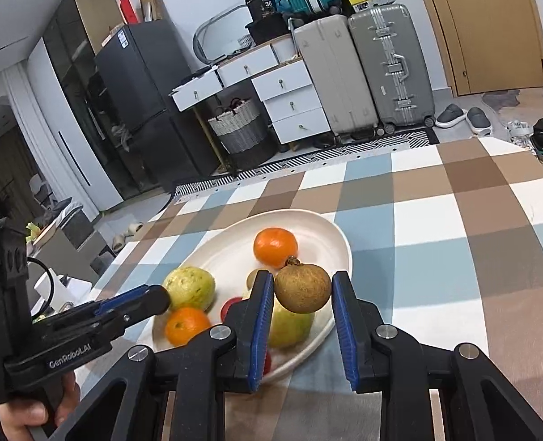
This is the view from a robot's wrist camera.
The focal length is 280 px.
- I want to know how far point 399,433 is from the camera. Answer in cm.
- Looking through the camera, point 399,433 is about 4.2 cm away.
- i need the depth for the brown fruit at 303,289
Answer in cm.
- Seen from the camera, the brown fruit at 303,289 lies at a depth of 11.9 cm.
- For this image, determine the depth of point 378,345. Answer in cm.
- The z-distance from the camera to point 378,345 is 7.4 cm.
- From where this photo was taken, how far away is point 447,380? Answer in cm.
- Point 447,380 is at a depth of 5.9 cm.
- Quick check: how far is point 414,188 from the brown fruit at 303,289? Answer in cm.
- The actual distance between point 414,188 and the brown fruit at 303,289 is close to 24.0 cm.
- Does the camera see point 177,137 from a shorter distance than point 354,348? (yes/no)
- no
- Work out how far point 413,171 is from point 177,137. Answer in cm.
- Measured point to point, point 413,171 and point 177,137 are 243.0 cm apart.
